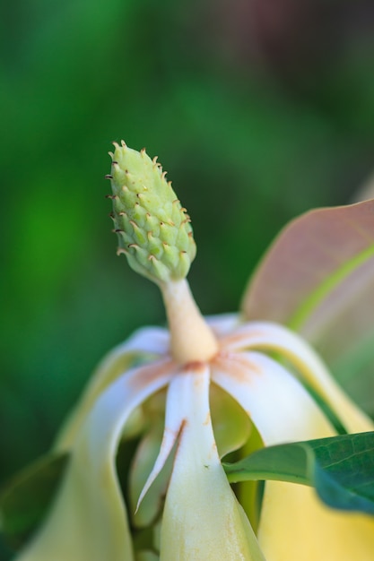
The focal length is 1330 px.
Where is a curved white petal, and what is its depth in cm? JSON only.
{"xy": [201, 488], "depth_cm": 27.7}
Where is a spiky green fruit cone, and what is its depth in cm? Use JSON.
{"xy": [150, 217], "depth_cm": 29.1}
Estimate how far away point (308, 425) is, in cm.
30.0
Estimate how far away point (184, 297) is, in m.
0.308
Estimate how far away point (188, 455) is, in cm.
28.2
